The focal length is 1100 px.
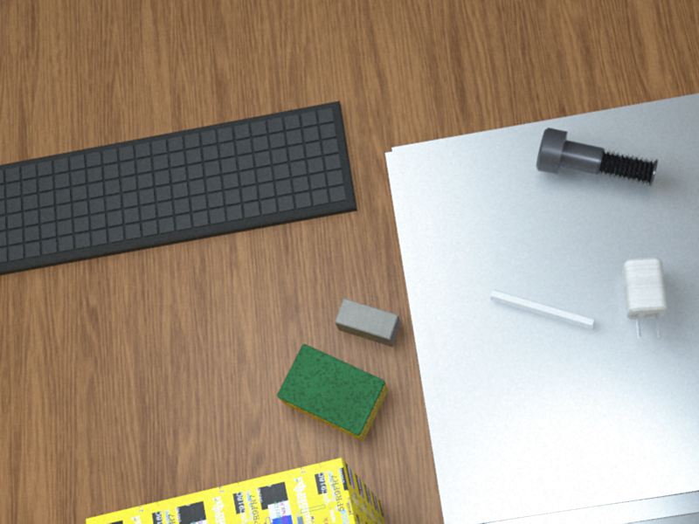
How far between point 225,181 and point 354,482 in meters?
0.447

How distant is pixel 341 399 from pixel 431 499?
13.3 centimetres

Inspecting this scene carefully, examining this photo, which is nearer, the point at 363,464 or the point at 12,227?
the point at 363,464

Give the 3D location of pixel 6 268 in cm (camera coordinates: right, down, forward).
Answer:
(-37.8, 0.7, 121.6)

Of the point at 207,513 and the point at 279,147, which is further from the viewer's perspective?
the point at 279,147

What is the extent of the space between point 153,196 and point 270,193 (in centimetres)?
13.1

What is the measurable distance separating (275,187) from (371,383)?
0.825ft

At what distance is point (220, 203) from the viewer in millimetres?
1204

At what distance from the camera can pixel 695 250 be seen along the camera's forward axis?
2.459 ft

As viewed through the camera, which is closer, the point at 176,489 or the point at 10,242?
the point at 176,489

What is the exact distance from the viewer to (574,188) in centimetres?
77.4

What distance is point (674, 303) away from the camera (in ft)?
2.427

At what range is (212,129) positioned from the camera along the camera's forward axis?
123.8 centimetres

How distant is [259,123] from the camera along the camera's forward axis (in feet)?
4.033

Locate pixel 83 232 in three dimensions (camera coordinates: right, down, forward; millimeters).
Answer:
(-293, -32, 1218)

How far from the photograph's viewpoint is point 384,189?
1.204 m

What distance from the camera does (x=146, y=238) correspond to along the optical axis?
3.956ft

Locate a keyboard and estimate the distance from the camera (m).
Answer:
[175, 188], 1.217 m

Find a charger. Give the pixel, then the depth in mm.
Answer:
(645, 291), 719 mm
